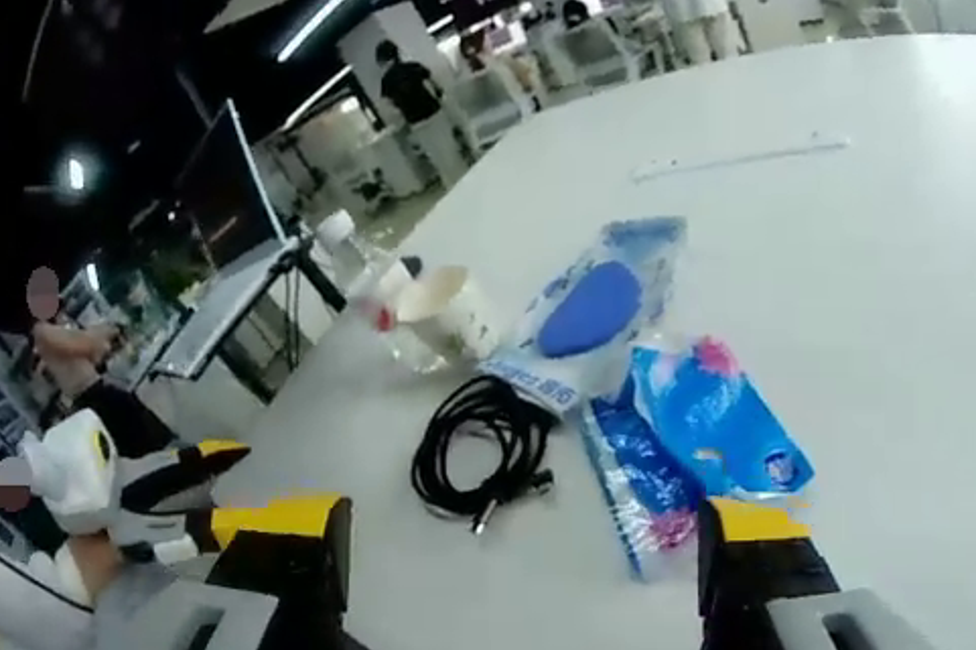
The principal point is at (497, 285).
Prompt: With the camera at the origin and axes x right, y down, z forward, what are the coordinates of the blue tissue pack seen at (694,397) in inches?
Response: (4.3, 2.4, 9.6)

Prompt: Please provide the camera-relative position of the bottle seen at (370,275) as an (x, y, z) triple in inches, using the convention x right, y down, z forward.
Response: (-5.0, -0.8, 14.0)

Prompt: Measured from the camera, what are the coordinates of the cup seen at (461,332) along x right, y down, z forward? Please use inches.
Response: (-1.8, 1.1, 13.9)

